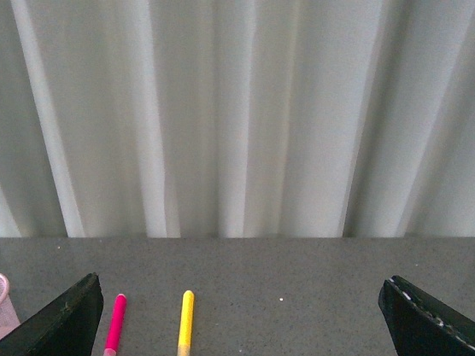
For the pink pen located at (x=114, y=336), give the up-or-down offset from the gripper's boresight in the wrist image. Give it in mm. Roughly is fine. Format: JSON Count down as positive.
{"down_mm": 286}
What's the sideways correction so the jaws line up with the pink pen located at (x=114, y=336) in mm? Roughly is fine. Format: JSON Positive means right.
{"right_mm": -128}
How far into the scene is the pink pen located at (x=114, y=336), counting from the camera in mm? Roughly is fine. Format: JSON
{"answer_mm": 430}
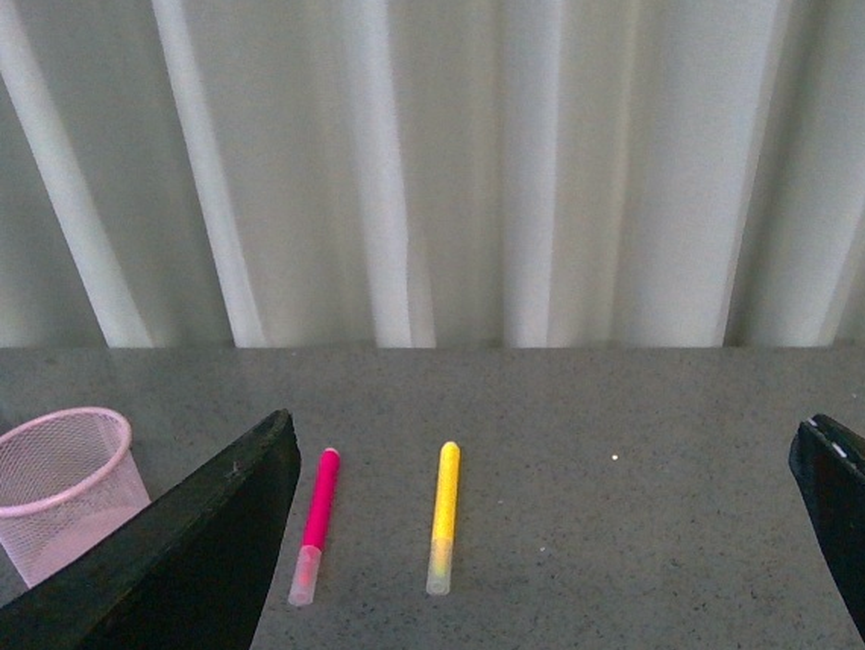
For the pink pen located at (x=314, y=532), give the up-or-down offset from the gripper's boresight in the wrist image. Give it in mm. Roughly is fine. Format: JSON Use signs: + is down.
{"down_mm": 286}
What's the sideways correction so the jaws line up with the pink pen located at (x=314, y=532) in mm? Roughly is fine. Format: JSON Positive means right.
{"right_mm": -129}
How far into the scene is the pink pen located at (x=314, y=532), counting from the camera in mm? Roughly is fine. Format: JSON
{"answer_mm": 422}
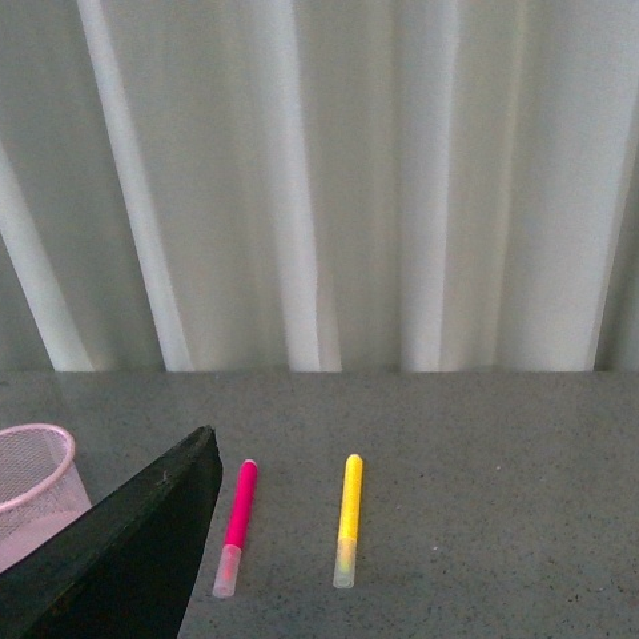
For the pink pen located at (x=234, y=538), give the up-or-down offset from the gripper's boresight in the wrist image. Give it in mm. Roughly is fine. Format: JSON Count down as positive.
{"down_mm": 286}
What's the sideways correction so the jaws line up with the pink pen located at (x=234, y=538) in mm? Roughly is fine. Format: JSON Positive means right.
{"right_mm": -128}
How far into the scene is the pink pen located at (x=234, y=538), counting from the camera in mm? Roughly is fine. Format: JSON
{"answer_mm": 418}
